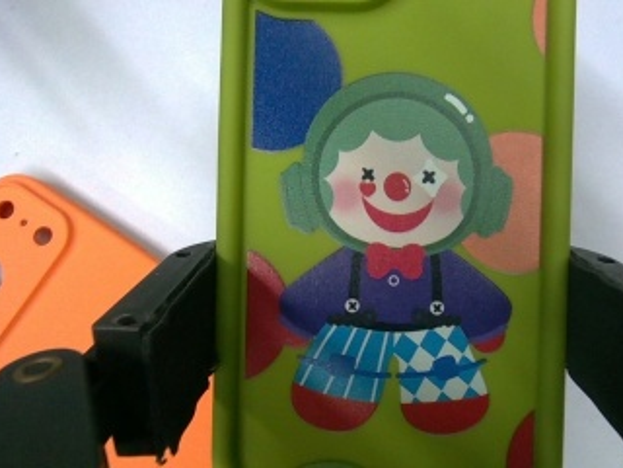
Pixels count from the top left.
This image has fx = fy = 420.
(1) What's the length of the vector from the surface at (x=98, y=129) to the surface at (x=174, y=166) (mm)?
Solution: 40 millimeters
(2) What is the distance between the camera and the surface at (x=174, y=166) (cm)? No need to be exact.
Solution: 18 centimeters
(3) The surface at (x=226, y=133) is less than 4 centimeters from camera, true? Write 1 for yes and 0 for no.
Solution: 0
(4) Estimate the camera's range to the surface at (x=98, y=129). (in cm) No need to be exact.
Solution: 19 centimeters
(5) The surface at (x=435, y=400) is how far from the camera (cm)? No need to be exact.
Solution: 7 centimeters
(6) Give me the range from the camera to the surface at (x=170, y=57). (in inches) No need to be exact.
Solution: 7 inches
